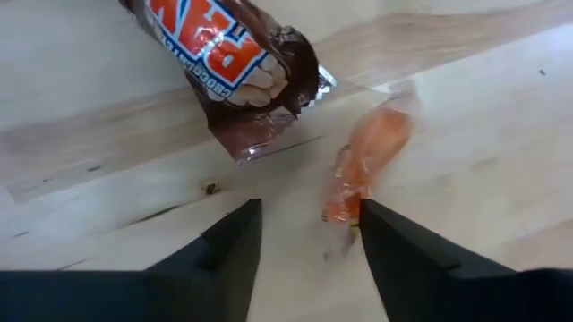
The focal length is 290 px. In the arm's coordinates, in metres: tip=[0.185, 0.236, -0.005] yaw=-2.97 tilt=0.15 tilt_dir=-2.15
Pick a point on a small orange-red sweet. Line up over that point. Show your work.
Small orange-red sweet: at (363, 165)
Spot straight below the gripper: (311, 205)
Gap right in the image ≈ 0.018 m
Gap up in the image ≈ 0.017 m
Image right, in the arm's axes = (cos(yaw), sin(yaw)) = (cos(-2.97), sin(-2.97)) = (-0.985, -0.171)
Image up, in the arm's axes = (-sin(yaw), cos(yaw)) = (0.171, -0.985)
Move = gap right × image right + gap up × image up = 0.018 × (-0.985, -0.171) + 0.017 × (0.171, -0.985) = (-0.015, -0.020) m
New position = tip + move = (0.185, 0.236) + (-0.015, -0.020) = (0.170, 0.216) m
Length of the move = √((-0.015)² + (-0.020)²) = 0.025 m
Lined up before the move (within 0.02 m)? 0.025 ≥ 0.02, so no
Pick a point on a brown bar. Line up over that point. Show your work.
Brown bar: at (242, 62)
Spot straight below the gripper: (311, 205)
Gap right in the image ≈ -0.024 m
Gap up in the image ≈ 0.052 m
Image right, in the arm's axes = (cos(yaw), sin(yaw)) = (cos(-2.97), sin(-2.97)) = (-0.985, -0.171)
Image up, in the arm's axes = (-sin(yaw), cos(yaw)) = (0.171, -0.985)
Move = gap right × image right + gap up × image up = -0.024 × (-0.985, -0.171) + 0.052 × (0.171, -0.985) = (0.033, -0.047) m
New position = tip + move = (0.185, 0.236) + (0.033, -0.047) = (0.218, 0.189) m
Length of the move = √(0.033² + (-0.047)²) = 0.057 m
Lined up before the move (within 0.02 m)? 0.057 ≥ 0.02, so no
